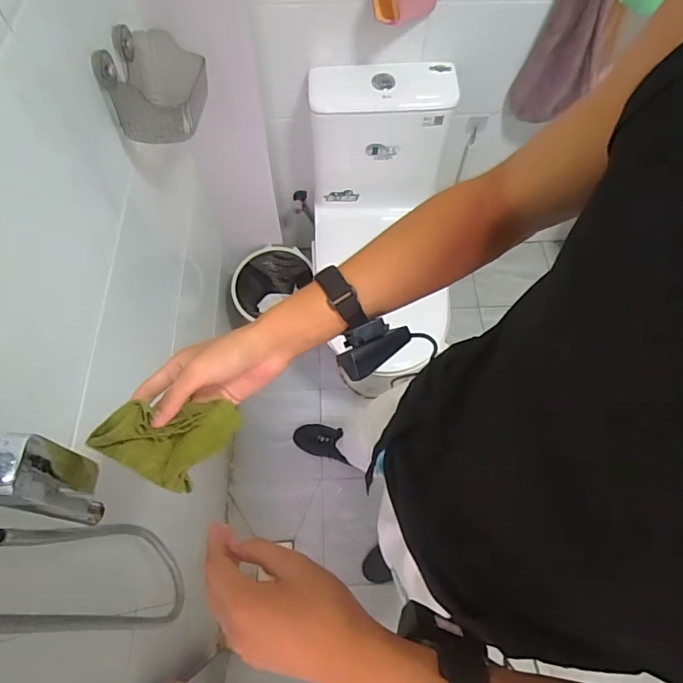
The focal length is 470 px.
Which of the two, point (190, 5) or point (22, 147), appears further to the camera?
point (190, 5)

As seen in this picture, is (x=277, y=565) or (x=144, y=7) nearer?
(x=277, y=565)

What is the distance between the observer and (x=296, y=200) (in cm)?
162.2

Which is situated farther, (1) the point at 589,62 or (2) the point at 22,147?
(1) the point at 589,62

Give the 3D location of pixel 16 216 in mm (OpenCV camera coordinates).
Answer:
(-700, -270, 1003)

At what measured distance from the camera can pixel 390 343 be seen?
43.9 centimetres

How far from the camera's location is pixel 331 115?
3.834 ft

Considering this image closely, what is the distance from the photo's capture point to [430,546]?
464 millimetres

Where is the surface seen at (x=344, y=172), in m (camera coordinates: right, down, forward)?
(0.009, -0.494, 1.352)

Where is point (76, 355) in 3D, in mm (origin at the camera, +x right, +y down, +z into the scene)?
(-658, 33, 1162)

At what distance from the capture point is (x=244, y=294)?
5.191 ft

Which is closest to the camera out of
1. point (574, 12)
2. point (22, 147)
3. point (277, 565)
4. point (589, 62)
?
point (277, 565)

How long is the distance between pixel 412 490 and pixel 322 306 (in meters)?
0.22

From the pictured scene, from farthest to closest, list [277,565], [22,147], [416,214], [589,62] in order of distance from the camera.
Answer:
[589,62] → [22,147] → [416,214] → [277,565]

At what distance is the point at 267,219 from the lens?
1.46m

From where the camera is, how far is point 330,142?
125.1 cm

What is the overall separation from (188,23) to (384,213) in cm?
72.2

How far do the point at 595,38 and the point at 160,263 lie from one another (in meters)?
1.25

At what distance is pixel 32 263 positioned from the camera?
3.461 feet

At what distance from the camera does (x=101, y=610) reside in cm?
66.3

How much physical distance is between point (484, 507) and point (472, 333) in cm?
152.5

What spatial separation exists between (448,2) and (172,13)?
2.079 feet

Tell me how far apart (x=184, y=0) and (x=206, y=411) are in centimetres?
106.7
